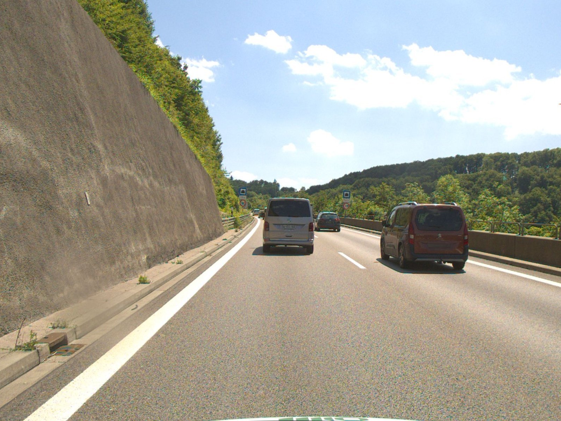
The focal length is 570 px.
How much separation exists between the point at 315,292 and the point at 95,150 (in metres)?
5.04

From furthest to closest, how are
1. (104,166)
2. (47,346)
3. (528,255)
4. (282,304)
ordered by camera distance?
1. (528,255)
2. (104,166)
3. (282,304)
4. (47,346)

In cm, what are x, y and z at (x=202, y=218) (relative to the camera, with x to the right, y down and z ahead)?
(-331, 30, 2419)

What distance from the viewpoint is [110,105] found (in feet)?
43.3

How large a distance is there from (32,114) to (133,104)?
735cm

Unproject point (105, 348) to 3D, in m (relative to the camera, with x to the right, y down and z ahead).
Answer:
(-1.92, 1.44, 6.26)

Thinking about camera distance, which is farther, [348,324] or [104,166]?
[104,166]

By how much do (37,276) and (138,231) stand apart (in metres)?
5.68

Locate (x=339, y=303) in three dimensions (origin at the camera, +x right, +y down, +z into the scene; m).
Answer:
(0.97, 1.46, 9.25)

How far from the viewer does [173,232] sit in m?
17.0

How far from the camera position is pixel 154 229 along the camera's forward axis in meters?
14.5

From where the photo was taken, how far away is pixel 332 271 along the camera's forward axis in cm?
1445

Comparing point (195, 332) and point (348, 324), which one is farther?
point (348, 324)

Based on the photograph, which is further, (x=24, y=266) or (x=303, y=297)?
(x=303, y=297)

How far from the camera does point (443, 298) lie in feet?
33.4

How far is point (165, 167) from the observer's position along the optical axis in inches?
713

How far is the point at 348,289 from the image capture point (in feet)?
36.3

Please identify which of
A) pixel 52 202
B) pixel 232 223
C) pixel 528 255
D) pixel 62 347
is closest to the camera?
pixel 62 347

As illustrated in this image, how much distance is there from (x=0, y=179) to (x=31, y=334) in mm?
1896

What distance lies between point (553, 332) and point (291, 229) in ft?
41.2

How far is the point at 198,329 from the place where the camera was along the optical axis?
7.25 m

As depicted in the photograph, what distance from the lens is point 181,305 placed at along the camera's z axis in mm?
9048

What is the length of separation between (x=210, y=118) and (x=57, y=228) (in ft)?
218
